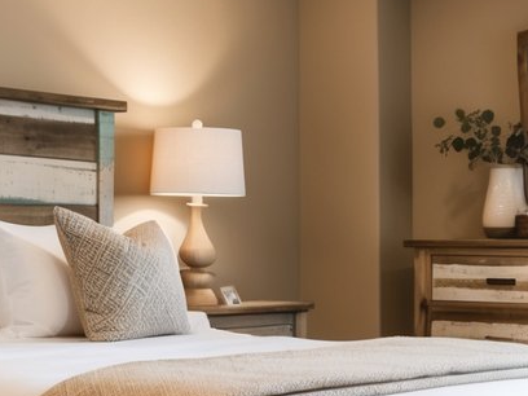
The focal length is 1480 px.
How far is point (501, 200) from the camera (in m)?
5.473
